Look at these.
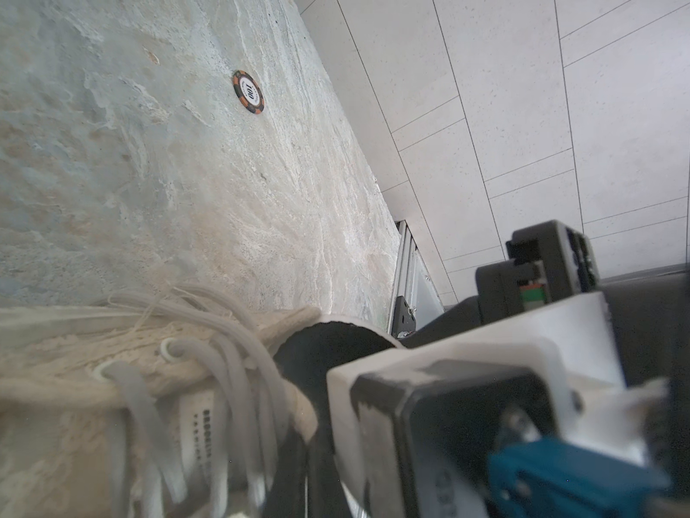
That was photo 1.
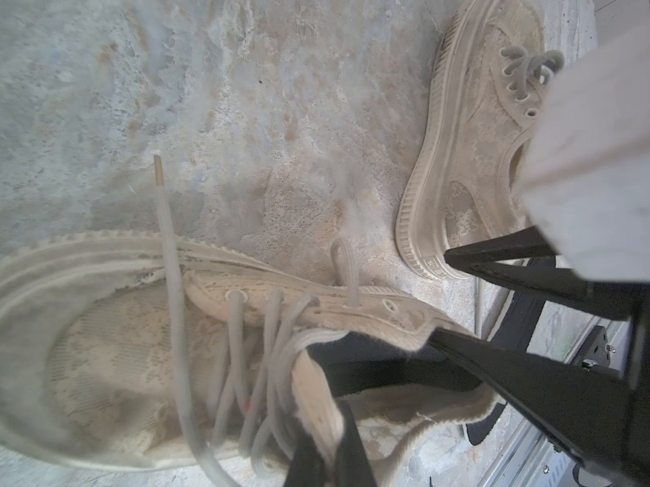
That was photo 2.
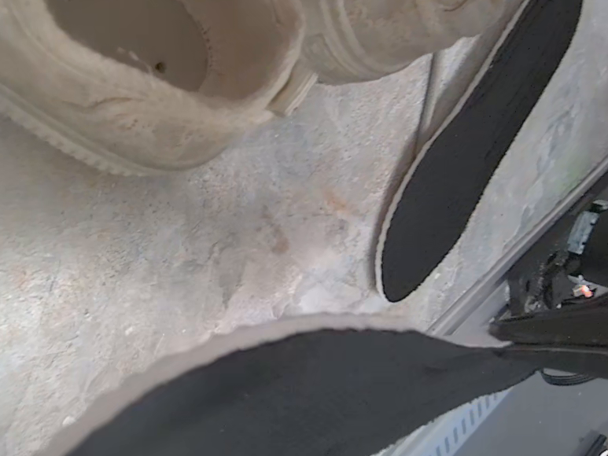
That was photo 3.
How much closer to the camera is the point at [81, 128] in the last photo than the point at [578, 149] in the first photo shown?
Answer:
42.2 centimetres
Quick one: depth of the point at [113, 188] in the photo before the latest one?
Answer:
Roughly 13.8 centimetres
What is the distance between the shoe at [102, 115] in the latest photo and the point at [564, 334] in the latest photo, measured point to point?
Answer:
Roughly 16.2 centimetres
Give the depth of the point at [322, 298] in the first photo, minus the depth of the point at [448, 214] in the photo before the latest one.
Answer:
10.8 centimetres
